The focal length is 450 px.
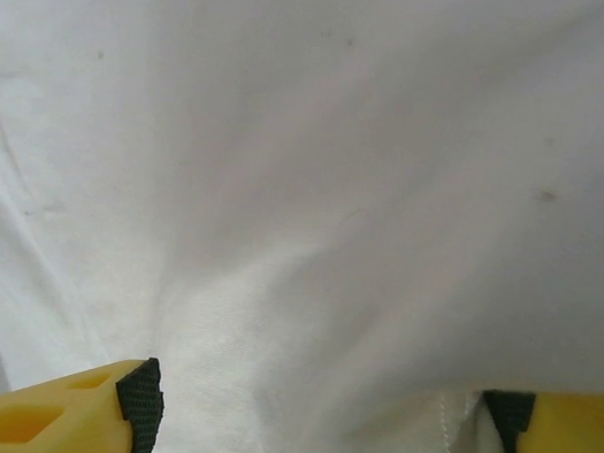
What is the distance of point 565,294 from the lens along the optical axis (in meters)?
0.083

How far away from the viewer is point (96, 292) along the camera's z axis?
0.153 meters

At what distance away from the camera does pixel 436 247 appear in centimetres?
9.3

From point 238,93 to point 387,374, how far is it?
0.244ft

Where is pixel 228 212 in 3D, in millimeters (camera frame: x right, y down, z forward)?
(-19, -4, 118)

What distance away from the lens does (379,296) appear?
0.102 meters

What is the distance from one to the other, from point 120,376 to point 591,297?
8.7cm

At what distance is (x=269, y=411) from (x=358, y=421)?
2.8 cm

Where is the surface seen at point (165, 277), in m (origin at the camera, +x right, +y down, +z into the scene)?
(-0.040, 0.015, 0.135)

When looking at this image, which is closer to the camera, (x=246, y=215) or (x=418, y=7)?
(x=418, y=7)

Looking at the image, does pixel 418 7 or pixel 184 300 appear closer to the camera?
pixel 418 7

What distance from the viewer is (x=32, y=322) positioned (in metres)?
0.177

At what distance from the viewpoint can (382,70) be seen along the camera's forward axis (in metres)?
0.091

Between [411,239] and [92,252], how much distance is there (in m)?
0.107

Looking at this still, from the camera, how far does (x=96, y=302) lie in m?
0.154

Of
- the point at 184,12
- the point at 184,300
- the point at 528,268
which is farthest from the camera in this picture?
the point at 184,300

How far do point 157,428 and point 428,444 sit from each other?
2.32 inches

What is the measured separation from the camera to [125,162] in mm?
134

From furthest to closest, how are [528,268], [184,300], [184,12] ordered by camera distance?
[184,300]
[184,12]
[528,268]

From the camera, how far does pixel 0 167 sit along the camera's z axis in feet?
0.546

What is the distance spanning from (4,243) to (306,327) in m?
0.132

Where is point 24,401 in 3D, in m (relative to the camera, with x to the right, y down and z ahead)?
(-0.044, 0.028, 0.073)
